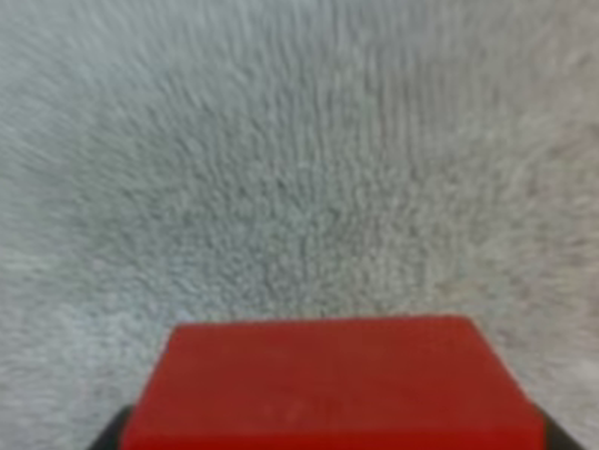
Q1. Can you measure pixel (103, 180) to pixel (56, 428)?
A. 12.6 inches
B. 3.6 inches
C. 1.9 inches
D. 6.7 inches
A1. C

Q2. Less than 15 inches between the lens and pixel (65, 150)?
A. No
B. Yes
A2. B

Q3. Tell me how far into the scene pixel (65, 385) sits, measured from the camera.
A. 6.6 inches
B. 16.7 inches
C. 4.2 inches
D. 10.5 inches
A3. A

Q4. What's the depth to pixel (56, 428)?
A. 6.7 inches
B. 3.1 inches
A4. A

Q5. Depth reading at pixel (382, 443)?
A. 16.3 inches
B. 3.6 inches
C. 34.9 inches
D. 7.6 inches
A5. B

